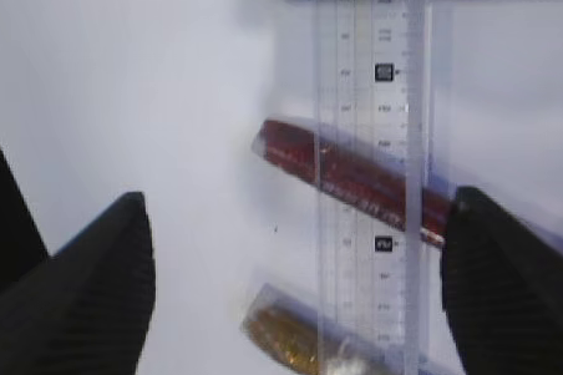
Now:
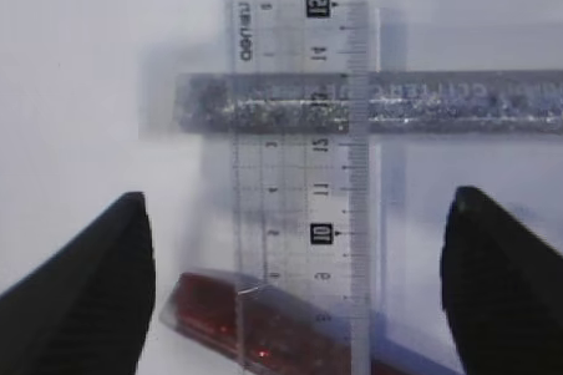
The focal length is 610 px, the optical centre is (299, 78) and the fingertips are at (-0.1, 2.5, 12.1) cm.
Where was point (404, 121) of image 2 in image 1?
out of view
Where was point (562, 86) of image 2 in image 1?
out of view
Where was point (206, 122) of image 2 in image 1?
out of view
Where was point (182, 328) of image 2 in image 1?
[268, 156]
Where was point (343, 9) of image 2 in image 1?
out of view
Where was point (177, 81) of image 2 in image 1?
out of view
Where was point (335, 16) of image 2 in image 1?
out of view
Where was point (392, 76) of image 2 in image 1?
out of view
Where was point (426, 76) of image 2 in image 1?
out of view
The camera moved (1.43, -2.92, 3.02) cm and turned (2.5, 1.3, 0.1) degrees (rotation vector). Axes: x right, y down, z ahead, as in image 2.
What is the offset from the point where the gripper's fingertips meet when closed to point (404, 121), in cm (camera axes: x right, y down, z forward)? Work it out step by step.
Same point in image 1: out of view, so can't triangulate
Depth by eye ≈ 13.2 cm
Right of the camera = (x − centre x) × depth / focal length = (404 − 299) × 13.2 / 610 = 2.3 cm
Down from the camera = (y − centre y) × depth / focal length = (121 − 78) × 13.2 / 610 = 0.9 cm
From the fingertips = (right, down, depth) − fingertips = (2.3, 0.9, 13.2) − (-0.1, 2.5, 12.1) = (2.4, -1.6, 1.1) cm
Between the fingers? no
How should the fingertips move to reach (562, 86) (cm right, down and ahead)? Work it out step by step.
Same point in image 1: out of view, so can't triangulate
Depth by eye ≈ 12.9 cm
Right of the camera = (x − centre x) × depth / focal length = (562 − 299) × 12.9 / 610 = 5.6 cm
Down from the camera = (y − centre y) × depth / focal length = (86 − 78) × 12.9 / 610 = 0.2 cm
From the fingertips = (right, down, depth) − fingertips = (5.6, 0.2, 12.9) − (-0.1, 2.5, 12.1) = (5.7, -2.3, 0.8) cm
Between the fingers? no
